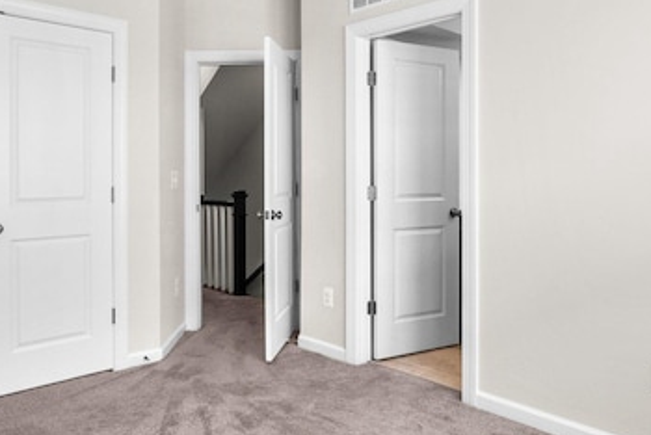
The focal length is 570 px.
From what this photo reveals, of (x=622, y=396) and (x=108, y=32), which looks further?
(x=108, y=32)

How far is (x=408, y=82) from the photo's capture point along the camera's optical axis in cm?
367

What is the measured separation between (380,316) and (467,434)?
1.10m

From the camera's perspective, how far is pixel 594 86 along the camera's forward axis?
2505 millimetres

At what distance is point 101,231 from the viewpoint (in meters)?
3.20

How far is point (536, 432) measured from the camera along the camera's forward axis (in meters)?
2.73

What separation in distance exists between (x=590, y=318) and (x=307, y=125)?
6.62ft

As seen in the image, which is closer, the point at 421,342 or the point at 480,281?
the point at 480,281

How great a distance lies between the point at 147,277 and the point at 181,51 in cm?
166

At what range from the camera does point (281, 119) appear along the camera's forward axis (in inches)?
147

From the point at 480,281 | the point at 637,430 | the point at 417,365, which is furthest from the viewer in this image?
the point at 417,365

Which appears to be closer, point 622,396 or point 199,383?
point 622,396

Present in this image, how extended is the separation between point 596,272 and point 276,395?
164 centimetres

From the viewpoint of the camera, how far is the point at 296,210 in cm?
423

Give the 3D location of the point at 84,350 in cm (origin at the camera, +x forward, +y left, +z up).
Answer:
(317, 138, -75)

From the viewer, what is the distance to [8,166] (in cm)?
280

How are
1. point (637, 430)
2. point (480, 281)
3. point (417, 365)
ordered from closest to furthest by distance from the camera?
point (637, 430), point (480, 281), point (417, 365)

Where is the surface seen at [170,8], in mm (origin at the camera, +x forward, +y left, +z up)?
(3656, 1044, 1404)

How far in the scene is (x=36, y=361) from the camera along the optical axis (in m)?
2.98

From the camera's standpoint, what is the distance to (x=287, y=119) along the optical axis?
12.8 feet

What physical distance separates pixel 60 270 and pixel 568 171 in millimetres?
2616

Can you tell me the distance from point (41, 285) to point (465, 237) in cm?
226

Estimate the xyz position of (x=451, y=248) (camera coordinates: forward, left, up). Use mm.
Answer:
(4018, -843, -200)
